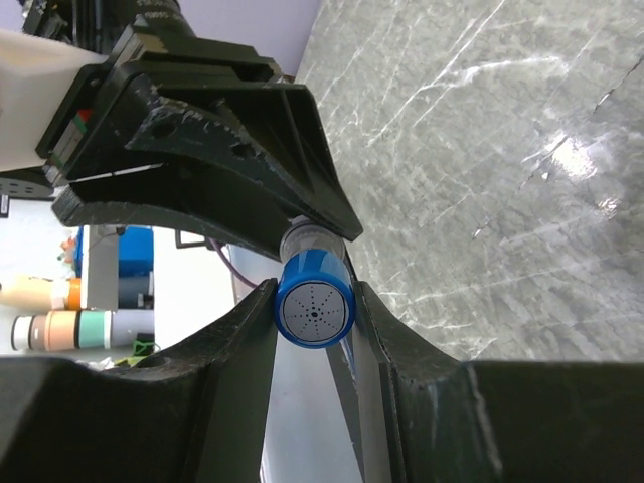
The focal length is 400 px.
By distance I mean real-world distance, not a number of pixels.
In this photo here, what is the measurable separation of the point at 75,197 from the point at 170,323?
2314 mm

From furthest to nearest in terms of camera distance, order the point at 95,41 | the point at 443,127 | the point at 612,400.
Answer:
the point at 443,127 → the point at 95,41 → the point at 612,400

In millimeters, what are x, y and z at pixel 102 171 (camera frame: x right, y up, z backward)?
(-90, 27, -155)

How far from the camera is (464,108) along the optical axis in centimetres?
34.2

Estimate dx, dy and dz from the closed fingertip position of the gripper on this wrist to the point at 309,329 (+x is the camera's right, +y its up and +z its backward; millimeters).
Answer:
(0, -6, 44)

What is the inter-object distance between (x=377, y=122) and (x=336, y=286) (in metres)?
0.378

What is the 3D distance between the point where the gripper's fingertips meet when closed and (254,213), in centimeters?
7.8

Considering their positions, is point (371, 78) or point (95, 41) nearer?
point (95, 41)

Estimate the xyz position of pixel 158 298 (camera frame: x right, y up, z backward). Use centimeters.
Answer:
(-99.5, -34.3, -229.3)

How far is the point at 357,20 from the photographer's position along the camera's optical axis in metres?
0.519

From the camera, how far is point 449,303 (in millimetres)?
351

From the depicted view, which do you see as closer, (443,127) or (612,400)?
(612,400)

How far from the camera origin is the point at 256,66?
17.9 cm

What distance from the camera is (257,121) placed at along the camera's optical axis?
0.176m

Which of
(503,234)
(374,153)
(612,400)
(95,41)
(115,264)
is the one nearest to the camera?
(612,400)

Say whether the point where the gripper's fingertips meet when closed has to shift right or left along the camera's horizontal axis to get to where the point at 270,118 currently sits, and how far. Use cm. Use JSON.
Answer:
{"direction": "left", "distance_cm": 2.2}

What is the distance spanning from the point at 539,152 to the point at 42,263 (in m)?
3.152

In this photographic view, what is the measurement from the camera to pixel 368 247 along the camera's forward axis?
476 mm

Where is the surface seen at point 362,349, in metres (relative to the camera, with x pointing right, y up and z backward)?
(0.007, -0.023, -0.082)

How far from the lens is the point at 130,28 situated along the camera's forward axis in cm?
12.2

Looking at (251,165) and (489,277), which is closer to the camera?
(251,165)

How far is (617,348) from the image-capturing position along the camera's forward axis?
0.744 ft

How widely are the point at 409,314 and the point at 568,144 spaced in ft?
0.702

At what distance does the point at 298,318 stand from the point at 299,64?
75.6cm

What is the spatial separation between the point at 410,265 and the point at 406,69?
0.207 metres

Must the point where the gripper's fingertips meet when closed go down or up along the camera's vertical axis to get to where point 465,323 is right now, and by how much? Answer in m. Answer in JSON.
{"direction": "down", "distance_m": 0.052}

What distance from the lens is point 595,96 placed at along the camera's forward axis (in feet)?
0.797
